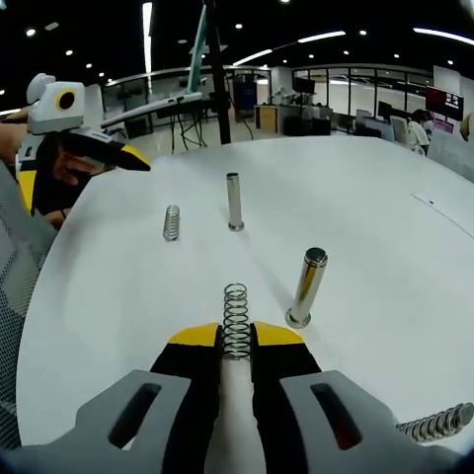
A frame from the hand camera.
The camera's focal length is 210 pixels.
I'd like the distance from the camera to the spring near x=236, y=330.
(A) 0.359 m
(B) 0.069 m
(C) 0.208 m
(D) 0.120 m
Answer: (D) 0.120 m
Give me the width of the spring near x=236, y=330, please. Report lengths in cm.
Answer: 1.6 cm
